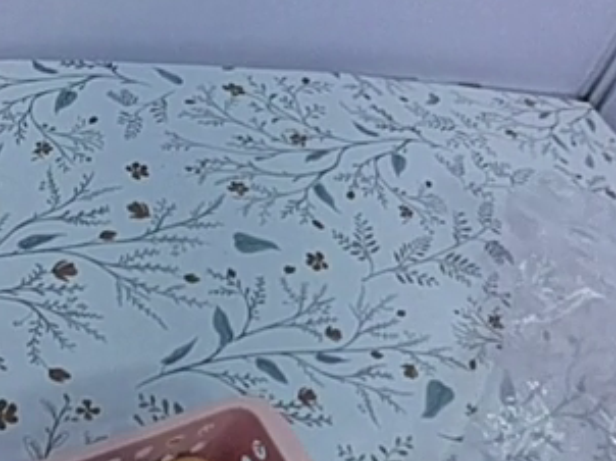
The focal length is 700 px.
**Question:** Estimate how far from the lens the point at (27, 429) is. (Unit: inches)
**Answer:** ~12.9 in

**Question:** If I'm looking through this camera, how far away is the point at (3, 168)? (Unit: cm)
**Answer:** ~44.4 cm

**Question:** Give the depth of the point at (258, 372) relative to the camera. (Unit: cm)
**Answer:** ~40.3 cm

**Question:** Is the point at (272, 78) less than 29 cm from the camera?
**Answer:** no

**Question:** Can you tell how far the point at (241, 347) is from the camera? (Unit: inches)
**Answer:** ~16.2 in

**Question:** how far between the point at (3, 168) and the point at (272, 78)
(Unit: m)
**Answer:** ~0.270 m

